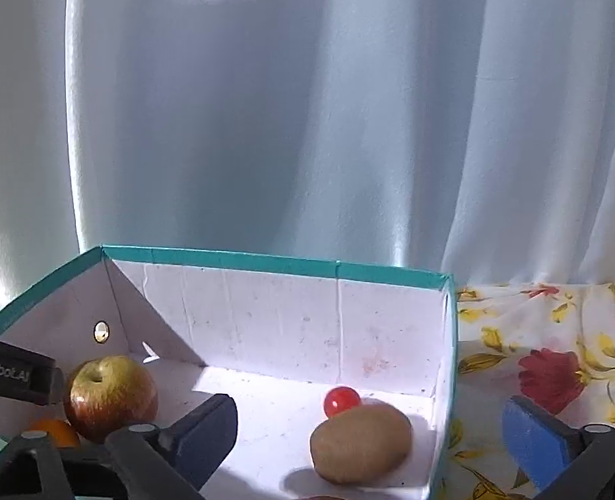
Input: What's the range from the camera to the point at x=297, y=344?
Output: 14.5in
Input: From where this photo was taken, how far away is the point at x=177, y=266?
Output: 14.7in
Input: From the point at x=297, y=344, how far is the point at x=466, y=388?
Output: 5.3in
